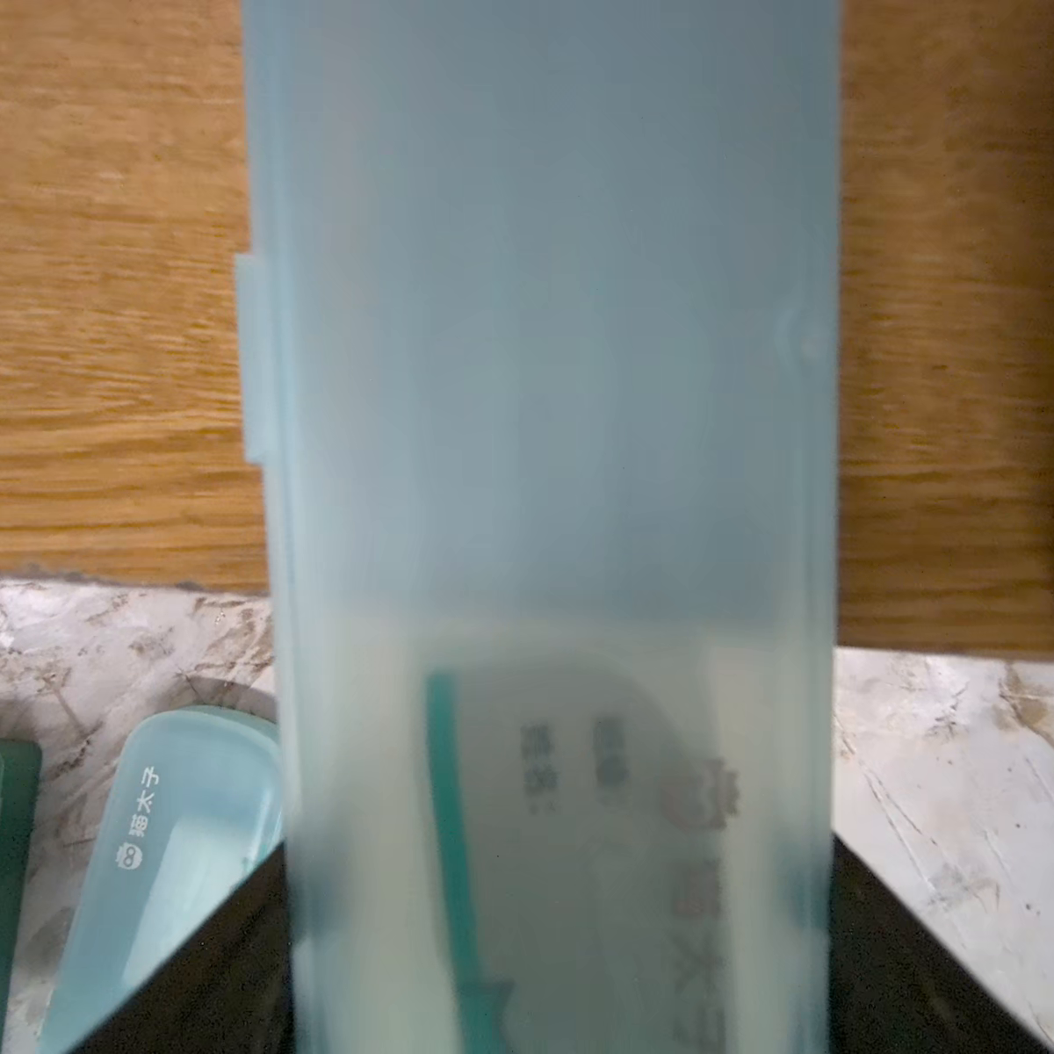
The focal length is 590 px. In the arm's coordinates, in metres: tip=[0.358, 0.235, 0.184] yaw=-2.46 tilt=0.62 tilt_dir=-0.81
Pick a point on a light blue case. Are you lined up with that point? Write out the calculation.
Light blue case: at (192, 818)
Going straight down, the gripper lands at: (567, 862)
Error right in the picture ≈ -0.163 m
Error up in the picture ≈ -0.039 m (measured parallel to the ground, though from here the point appears above the landing spot)
Picture right, in the arm's axes = (cos(yaw), sin(yaw)) = (cos(-2.46), sin(-2.46)) = (-0.777, -0.630)
Picture up, in the arm's axes = (-sin(yaw), cos(yaw)) = (0.630, -0.777)
Move = error right × picture right + error up × picture up = -0.163 × (-0.777, -0.630) + (-0.039) × (0.630, -0.777) = (0.102, 0.133) m
Goal = tip + move = (0.358, 0.235) + (0.102, 0.133) = (0.460, 0.368) m
Length of the move = √(0.102² + 0.133²) = 0.168 m
Lined up (within 0.02 m)? 0.168 ≥ 0.02, so no
